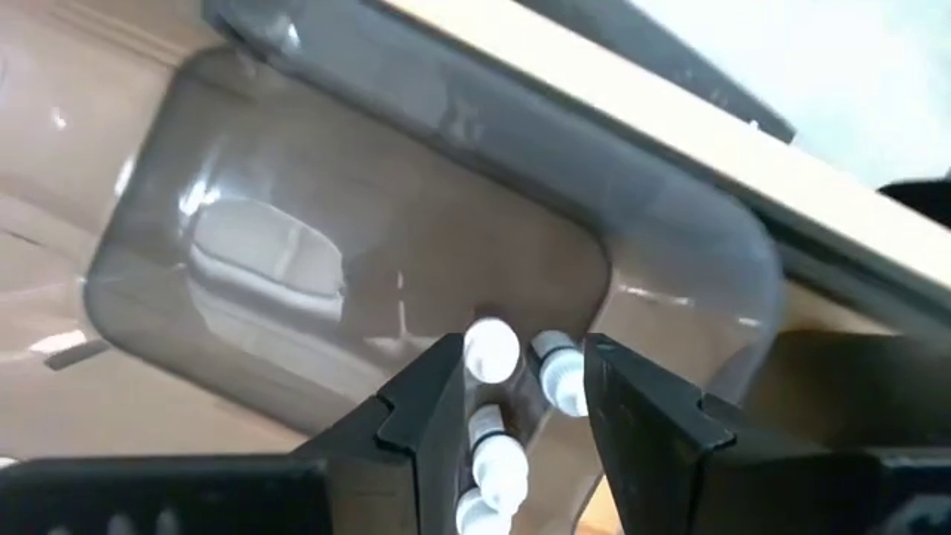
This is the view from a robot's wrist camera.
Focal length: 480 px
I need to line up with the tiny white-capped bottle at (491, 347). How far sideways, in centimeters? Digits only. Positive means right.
-0.8

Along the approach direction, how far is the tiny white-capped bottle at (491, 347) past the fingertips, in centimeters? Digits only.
2.5

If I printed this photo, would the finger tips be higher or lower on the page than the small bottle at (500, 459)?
higher

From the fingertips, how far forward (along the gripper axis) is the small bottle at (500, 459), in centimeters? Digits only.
2.2

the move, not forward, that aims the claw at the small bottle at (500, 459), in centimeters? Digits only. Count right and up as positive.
(-0.5, -5.1)

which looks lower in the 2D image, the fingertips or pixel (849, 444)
pixel (849, 444)

